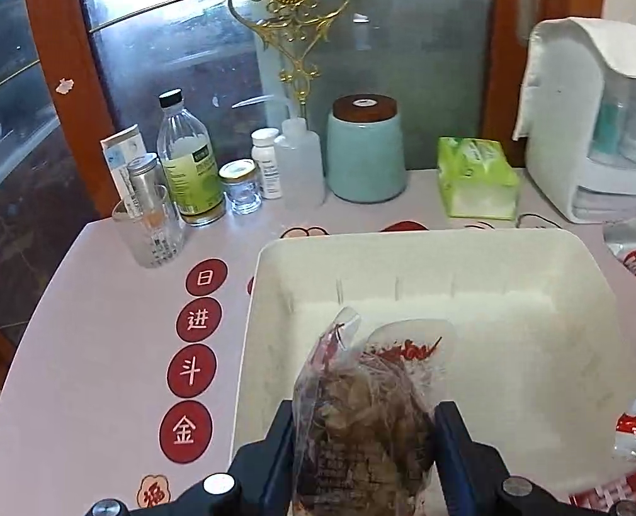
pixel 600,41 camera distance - 0.303 m
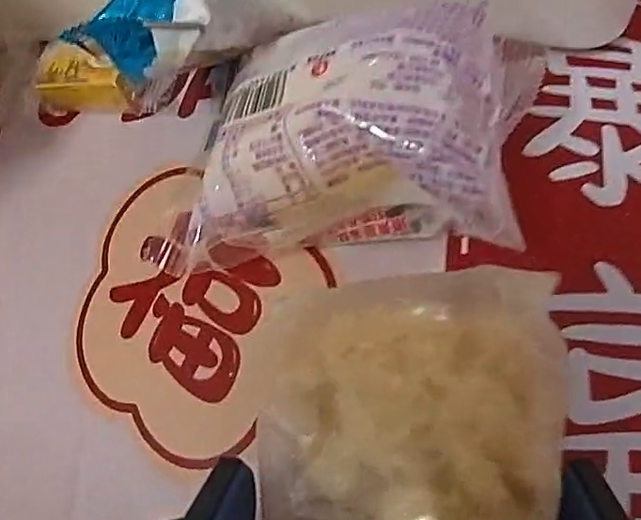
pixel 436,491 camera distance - 0.096 m
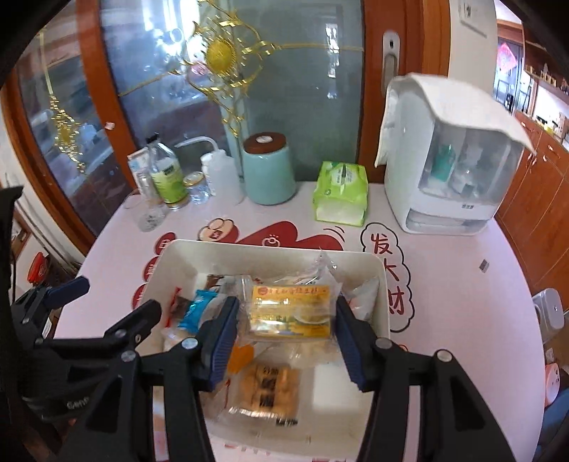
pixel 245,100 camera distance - 0.398 m
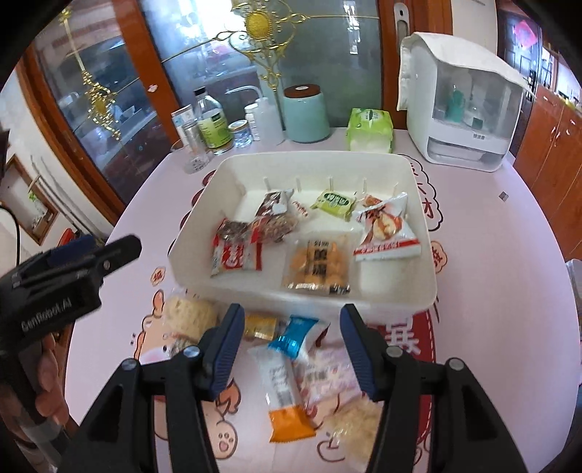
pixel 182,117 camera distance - 0.523 m
